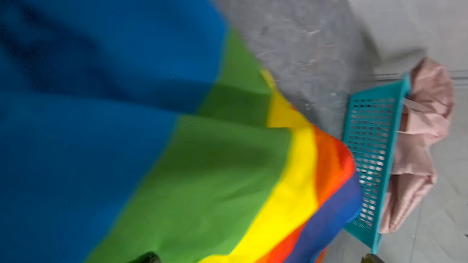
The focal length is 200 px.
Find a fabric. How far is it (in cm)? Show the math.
Position in the image: (429, 105)
Opposite edges: (404, 220), (438, 63)
Size in the image = √((438 - 404)² + (220 - 63)²) = 161 px
Real size ≈ 35.4 cm
Depth = focal length × real size / size in the image = 200 × 35.4 / 161 = 44.0 cm
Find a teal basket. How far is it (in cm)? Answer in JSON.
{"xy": [374, 112], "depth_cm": 41.0}
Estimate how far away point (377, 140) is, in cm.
40.2
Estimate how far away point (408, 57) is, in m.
0.557
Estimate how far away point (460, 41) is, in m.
0.461
